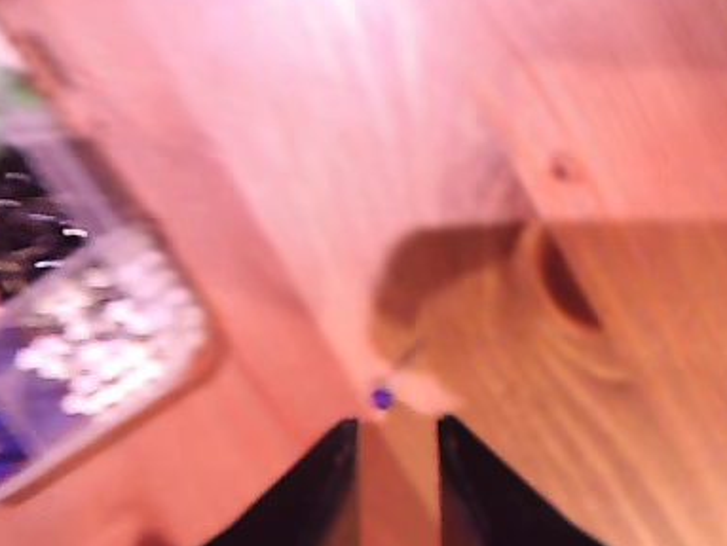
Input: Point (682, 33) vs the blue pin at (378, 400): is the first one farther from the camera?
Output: No.
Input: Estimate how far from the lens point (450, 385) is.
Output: Approximately 15.4 centimeters.
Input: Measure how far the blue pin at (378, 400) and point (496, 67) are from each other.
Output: Approximately 6.2 centimeters.
